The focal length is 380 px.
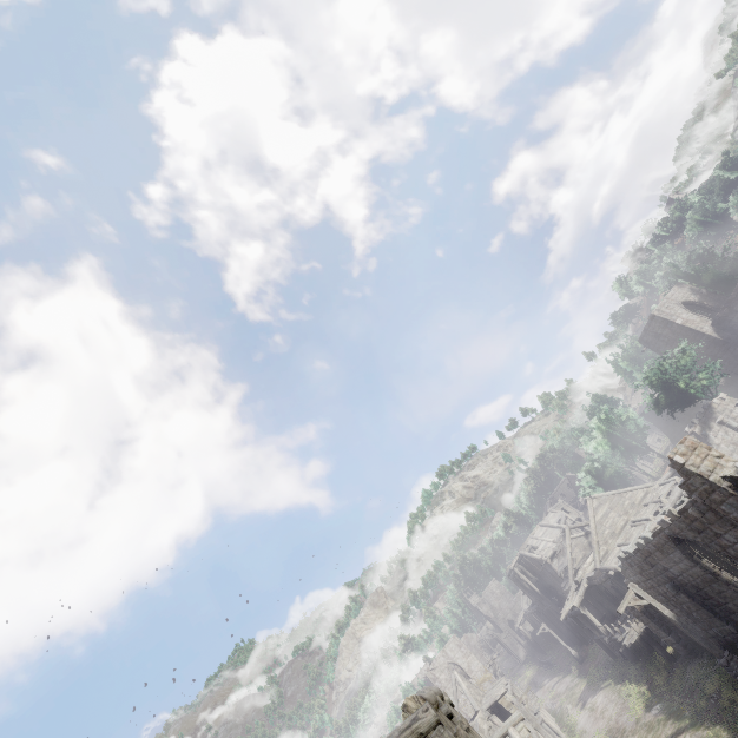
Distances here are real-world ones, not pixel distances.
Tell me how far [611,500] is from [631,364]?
1479 inches

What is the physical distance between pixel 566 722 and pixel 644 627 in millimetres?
18054

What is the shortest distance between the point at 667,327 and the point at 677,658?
2785cm

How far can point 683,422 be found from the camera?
1651 inches

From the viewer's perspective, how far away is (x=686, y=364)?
31.1m

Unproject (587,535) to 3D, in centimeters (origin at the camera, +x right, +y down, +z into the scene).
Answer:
(2400, 1825, 4118)

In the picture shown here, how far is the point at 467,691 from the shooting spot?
107 ft

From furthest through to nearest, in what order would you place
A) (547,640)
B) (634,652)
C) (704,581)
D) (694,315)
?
(547,640) → (694,315) → (634,652) → (704,581)

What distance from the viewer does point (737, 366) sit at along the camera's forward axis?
3407 cm

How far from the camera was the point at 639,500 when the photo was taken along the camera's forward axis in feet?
98.0

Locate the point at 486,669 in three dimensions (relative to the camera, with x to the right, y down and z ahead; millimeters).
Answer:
(14791, 37591, 47281)

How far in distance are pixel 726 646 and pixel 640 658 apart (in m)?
12.8

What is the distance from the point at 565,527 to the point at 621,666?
37.9ft

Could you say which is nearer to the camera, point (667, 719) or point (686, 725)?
point (686, 725)

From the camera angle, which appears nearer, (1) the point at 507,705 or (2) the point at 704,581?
(2) the point at 704,581

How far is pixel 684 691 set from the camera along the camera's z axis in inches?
753

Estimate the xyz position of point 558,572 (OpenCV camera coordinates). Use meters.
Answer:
(19.71, 21.10, 39.08)

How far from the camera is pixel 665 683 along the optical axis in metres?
21.2

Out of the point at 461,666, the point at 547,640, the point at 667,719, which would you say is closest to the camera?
the point at 667,719

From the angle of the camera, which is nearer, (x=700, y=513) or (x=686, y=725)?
(x=700, y=513)

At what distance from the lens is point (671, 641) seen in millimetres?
21033

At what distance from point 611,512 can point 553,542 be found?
57.8 ft

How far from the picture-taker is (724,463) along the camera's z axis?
12790 mm
